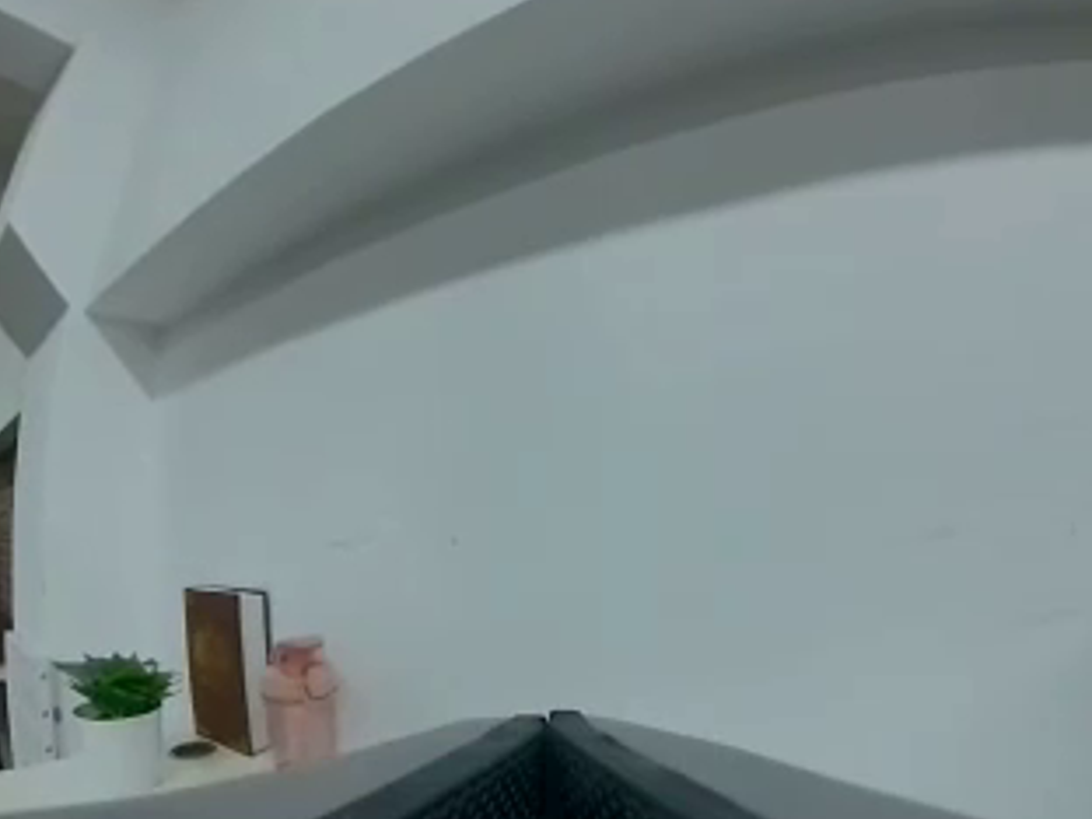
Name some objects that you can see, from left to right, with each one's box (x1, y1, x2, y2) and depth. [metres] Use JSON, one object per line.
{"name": "green potted plant", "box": [60, 654, 178, 791], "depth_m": 0.461}
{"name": "brown wooden book", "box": [186, 588, 270, 756], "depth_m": 0.625}
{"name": "pink vase", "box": [262, 637, 340, 770], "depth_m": 0.490}

